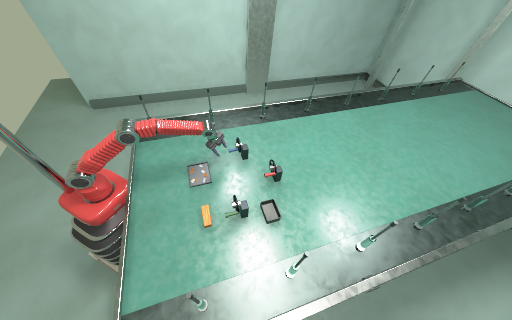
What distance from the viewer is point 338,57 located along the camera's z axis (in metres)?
3.813

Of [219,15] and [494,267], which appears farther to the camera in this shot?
[219,15]

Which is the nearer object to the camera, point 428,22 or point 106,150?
point 106,150

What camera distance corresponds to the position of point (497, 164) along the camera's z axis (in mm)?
1623

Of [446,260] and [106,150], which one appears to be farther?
[446,260]

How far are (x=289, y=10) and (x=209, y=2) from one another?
117.9 cm

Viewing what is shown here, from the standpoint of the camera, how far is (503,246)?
2.058m

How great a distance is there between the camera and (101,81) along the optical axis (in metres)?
2.874

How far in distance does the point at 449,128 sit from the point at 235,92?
2975mm

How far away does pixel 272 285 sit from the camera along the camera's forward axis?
38.00 inches

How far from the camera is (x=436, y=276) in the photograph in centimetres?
182.7

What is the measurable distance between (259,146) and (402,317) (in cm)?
181.3

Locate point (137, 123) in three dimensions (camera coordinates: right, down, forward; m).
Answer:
(-0.604, -0.186, 1.008)

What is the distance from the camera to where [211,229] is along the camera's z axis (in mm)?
1122

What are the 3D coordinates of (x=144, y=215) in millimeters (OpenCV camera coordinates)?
(-648, 323, 1150)

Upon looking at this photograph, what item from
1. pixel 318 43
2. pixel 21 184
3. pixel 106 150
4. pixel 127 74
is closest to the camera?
pixel 106 150

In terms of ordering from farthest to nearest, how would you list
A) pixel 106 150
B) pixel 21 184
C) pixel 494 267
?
pixel 21 184 → pixel 494 267 → pixel 106 150

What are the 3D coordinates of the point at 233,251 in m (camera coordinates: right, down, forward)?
(-0.120, 0.487, 1.053)

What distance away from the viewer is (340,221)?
1205 millimetres

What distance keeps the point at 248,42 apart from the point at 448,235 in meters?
3.138

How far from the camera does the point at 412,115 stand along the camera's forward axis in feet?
6.610

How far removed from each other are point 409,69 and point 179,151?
4108mm

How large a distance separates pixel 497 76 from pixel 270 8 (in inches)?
119.99
